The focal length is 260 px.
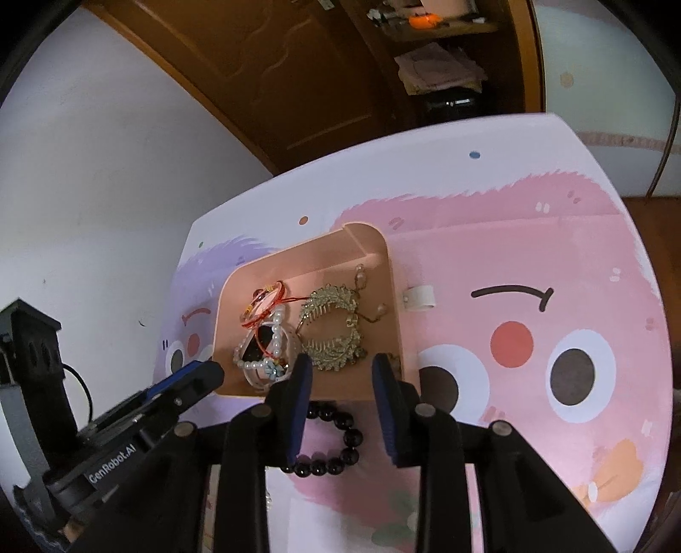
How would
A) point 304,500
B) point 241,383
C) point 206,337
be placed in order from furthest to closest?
point 206,337
point 241,383
point 304,500

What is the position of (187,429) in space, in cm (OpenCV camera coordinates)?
(-4.8, 4.3, 6.2)

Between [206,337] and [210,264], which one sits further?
[210,264]

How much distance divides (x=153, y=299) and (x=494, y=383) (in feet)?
3.275

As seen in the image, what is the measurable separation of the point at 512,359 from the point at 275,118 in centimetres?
145.4

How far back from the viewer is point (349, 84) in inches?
37.34

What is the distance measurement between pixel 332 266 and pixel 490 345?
6.22 inches

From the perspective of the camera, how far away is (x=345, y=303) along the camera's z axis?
212 millimetres

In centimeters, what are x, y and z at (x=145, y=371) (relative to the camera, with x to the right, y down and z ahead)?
(-67.6, 27.2, 68.2)

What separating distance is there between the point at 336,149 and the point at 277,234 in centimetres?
125.6

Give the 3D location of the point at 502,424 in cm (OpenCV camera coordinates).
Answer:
(5.4, 4.4, 6.7)

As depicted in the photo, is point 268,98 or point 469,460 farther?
point 268,98

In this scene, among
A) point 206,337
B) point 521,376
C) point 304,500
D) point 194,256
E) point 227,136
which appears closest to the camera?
point 521,376

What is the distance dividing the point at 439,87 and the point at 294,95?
0.739m

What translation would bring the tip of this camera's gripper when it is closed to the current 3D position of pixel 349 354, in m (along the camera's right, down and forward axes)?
(0.005, 0.011, 0.069)

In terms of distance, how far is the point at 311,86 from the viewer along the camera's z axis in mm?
959

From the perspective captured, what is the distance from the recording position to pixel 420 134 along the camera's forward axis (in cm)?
27.1

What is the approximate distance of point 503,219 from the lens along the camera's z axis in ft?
0.625

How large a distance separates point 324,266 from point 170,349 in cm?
29.4

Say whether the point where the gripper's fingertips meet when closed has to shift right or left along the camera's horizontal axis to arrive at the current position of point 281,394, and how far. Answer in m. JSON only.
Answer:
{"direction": "left", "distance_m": 0.024}

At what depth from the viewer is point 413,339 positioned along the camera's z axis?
0.188 metres

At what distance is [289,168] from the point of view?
1.459 m

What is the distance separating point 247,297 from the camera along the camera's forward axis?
0.273 m

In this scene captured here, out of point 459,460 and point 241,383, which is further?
point 241,383

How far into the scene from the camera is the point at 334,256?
23.7 centimetres

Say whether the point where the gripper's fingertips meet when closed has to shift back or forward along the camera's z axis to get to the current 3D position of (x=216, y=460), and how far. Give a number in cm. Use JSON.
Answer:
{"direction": "back", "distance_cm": 6.8}

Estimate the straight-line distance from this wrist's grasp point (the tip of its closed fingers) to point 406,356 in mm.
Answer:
45
